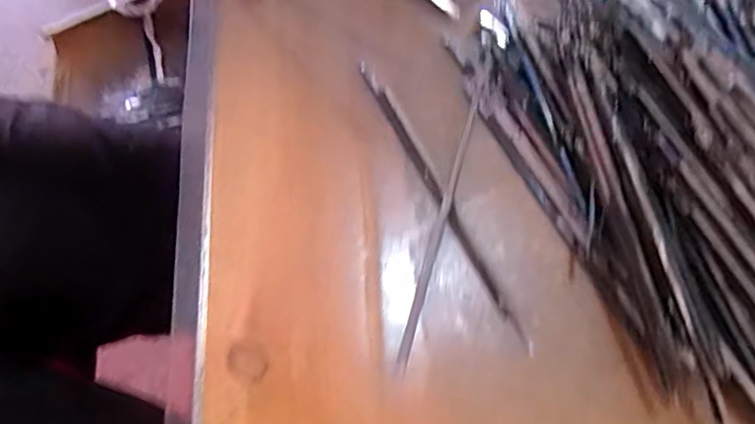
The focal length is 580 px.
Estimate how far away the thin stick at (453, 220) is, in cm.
31.1
